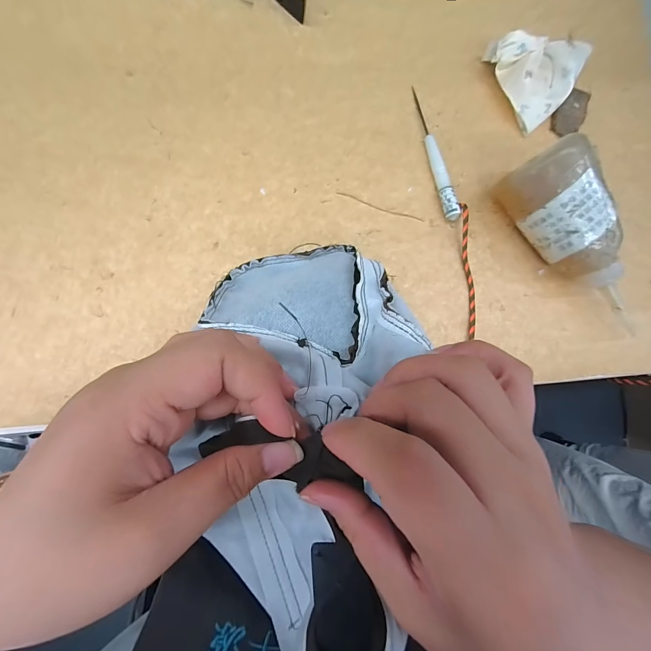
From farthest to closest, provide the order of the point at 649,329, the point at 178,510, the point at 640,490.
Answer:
the point at 640,490, the point at 649,329, the point at 178,510

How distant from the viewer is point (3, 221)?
0.249m

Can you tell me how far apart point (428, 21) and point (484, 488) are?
400 mm

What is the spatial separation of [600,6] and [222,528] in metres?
0.602

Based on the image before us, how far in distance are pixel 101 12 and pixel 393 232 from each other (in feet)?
1.039

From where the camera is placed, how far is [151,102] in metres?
0.274

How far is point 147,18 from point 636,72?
0.475 meters

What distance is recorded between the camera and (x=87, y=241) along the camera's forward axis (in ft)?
0.842

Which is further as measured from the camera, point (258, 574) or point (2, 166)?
point (2, 166)

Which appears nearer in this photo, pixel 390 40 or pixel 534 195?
pixel 534 195

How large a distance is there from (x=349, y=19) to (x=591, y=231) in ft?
0.939

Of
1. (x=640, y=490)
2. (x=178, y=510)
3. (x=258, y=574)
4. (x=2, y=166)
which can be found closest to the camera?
(x=178, y=510)

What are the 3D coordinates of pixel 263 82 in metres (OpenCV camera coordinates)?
(-0.055, -0.217, 0.287)

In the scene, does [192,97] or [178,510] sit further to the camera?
[192,97]

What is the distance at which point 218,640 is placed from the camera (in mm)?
175

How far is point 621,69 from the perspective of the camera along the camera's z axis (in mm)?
328

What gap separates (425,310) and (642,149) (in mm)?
290

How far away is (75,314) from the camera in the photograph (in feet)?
0.819

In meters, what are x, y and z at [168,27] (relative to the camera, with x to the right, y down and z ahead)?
(-0.139, -0.262, 0.283)

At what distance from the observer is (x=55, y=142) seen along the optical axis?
0.860 ft

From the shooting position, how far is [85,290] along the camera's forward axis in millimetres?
252

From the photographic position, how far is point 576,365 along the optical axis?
11.45 inches

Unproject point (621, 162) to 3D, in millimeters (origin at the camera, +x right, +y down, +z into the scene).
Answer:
(298, -165, 324)
